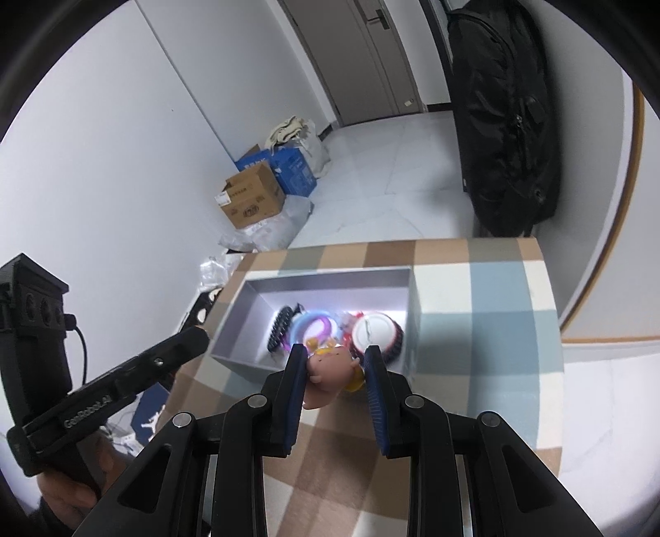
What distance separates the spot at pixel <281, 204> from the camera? 1156 mm
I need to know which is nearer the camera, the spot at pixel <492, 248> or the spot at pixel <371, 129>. the spot at pixel <492, 248>
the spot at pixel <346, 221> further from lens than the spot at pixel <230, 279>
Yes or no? yes
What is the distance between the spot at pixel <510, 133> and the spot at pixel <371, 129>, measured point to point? 1997 mm
